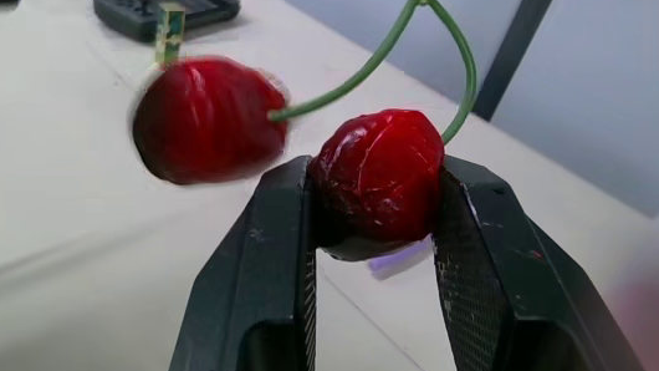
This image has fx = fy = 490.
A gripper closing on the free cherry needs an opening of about 3 cm.
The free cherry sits 9 cm from the camera.
